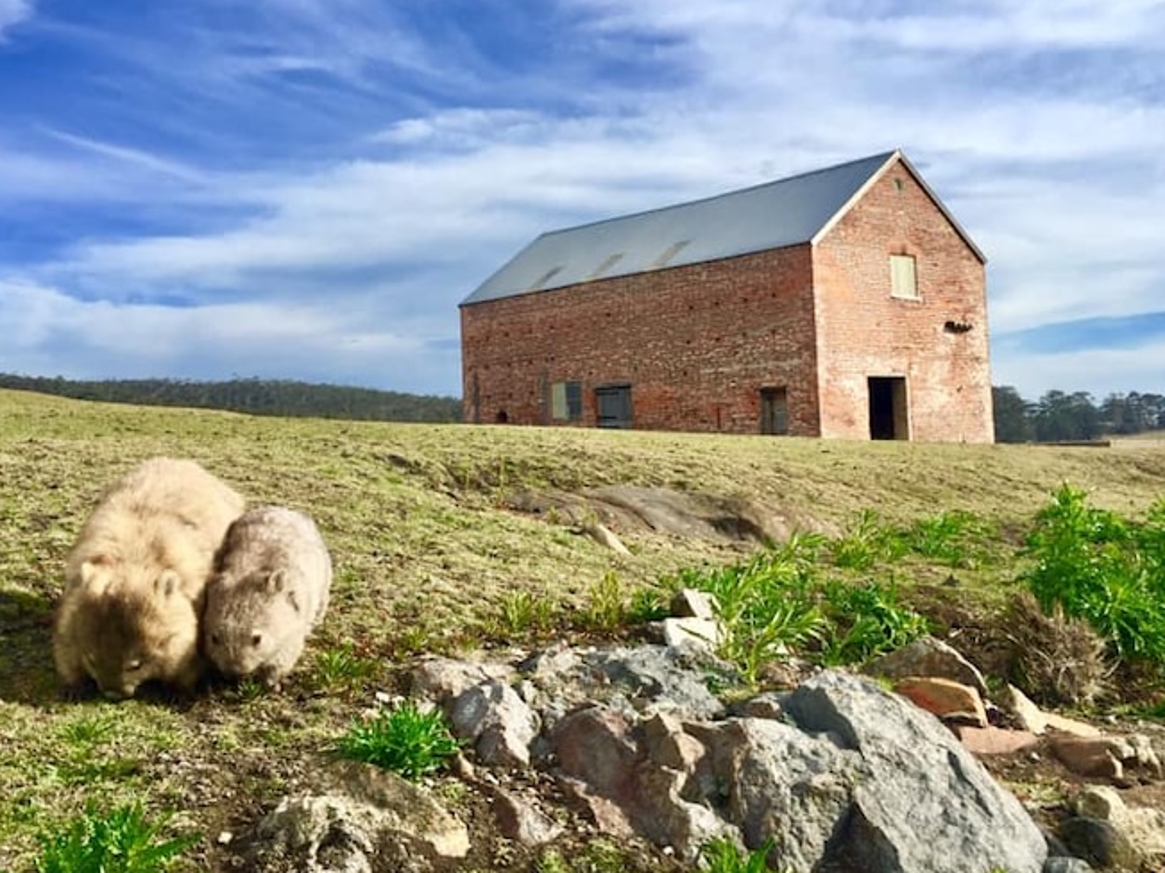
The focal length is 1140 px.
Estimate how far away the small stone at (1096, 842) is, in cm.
474.2
